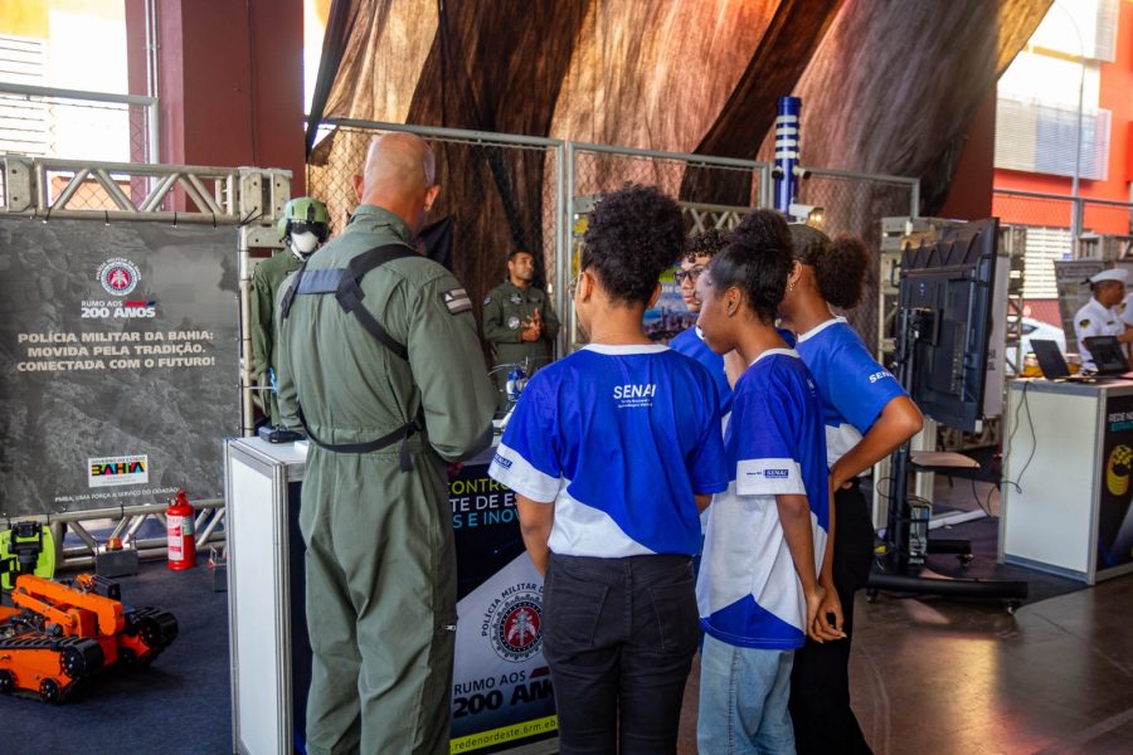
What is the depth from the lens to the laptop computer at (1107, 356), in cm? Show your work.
Edges: (1099, 336), (1116, 374)
Real size parallel to the image plane ≈ 26.5 cm
Apparent size = √((1116 − 1099)² + (374 − 336)²) = 42 px
Focal length ≈ 900 px
Depth = focal length × real size / apparent size = 900 × 26.5 / 42 = 567.9 cm
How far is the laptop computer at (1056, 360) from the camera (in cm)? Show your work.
Edges: (1030, 340), (1090, 378)
Real size parallel to the image plane ≈ 42.7 cm
Apparent size = √((1090 − 1030)² + (378 − 340)²) = 71 px
Depth = focal length × real size / apparent size = 900 × 42.7 / 71 = 541.3 cm
